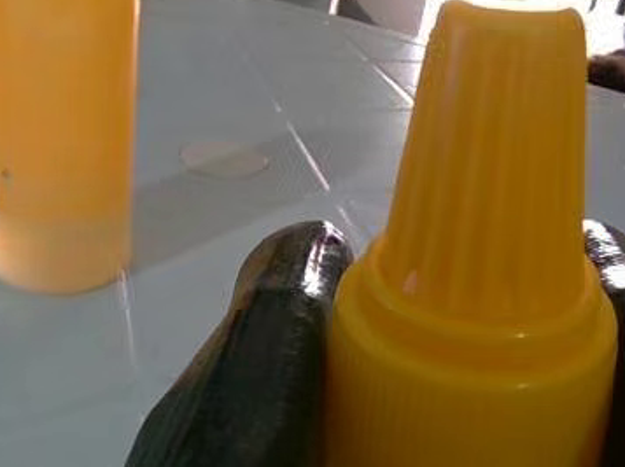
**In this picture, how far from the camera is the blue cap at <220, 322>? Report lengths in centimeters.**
blue cap not found

**At which pixel can you see a yellow cone cap, and how far away, in centimeters?**
<470, 348>, 6.1 cm

